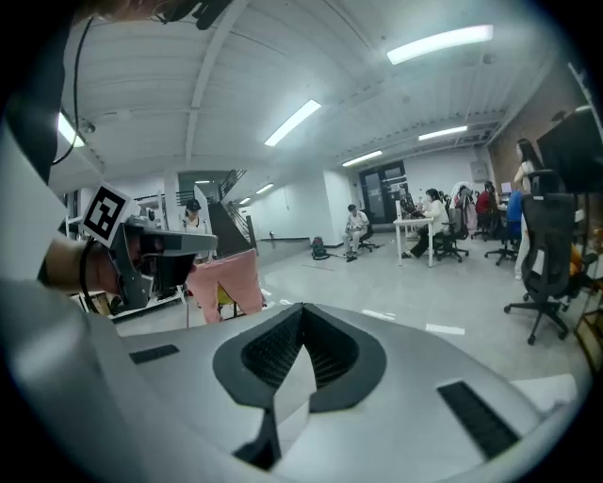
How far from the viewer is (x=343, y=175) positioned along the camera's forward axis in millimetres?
4623

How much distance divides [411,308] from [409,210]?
4.826 feet

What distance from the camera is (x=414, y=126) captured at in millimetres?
2399

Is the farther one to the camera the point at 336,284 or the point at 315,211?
the point at 315,211

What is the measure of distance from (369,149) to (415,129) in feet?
4.377

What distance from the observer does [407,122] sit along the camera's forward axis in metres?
2.265

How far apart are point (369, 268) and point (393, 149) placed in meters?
3.671

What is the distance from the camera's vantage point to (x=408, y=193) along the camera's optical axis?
5.939 ft

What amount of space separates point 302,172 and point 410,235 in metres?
3.534

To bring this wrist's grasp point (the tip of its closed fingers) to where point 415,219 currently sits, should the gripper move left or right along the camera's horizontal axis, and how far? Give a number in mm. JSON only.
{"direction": "right", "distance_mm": 1720}

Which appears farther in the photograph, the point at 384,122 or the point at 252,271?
the point at 384,122

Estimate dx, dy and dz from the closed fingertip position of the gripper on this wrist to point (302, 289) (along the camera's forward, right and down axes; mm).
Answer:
(1984, -20, 739)

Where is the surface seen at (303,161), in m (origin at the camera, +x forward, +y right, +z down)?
(4.188, -0.026, -2.374)

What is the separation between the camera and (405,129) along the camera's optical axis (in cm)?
257.1

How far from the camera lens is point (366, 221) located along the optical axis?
312.8 cm

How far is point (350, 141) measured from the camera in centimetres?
322.2

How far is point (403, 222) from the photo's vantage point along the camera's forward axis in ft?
6.272

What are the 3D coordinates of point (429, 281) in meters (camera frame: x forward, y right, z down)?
(1.434, 1.590, 0.569)

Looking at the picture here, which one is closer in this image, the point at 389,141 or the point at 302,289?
the point at 302,289

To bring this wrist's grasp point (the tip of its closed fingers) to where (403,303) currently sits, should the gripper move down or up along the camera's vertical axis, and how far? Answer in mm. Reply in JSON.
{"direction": "down", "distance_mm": 644}

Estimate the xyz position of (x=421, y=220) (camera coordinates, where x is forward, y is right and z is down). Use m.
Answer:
(1.717, 1.692, -0.243)

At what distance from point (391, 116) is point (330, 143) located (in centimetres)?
162.6

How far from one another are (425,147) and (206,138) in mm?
5664

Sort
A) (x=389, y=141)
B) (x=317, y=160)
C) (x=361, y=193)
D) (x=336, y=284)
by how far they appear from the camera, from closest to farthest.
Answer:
(x=336, y=284)
(x=389, y=141)
(x=317, y=160)
(x=361, y=193)

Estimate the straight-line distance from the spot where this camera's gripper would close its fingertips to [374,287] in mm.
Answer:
1952

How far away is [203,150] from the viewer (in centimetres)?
235.2

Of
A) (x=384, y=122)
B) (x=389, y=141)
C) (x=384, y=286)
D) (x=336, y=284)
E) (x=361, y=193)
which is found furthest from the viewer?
(x=361, y=193)
